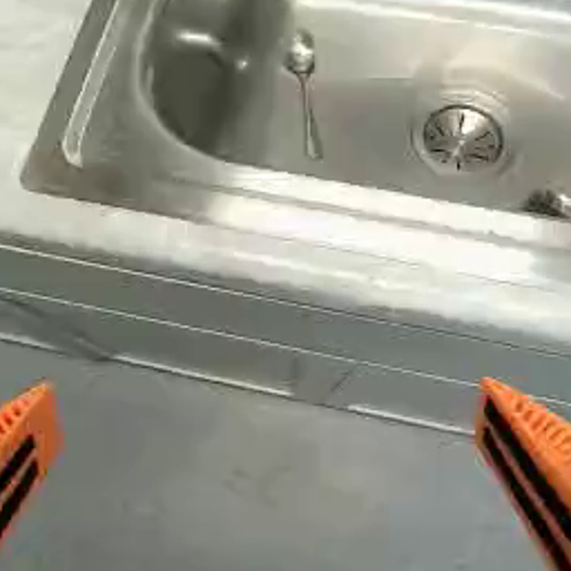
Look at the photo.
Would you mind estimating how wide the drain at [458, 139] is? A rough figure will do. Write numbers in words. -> Nine centimetres.
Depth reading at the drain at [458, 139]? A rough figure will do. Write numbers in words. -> Fifty-eight centimetres.
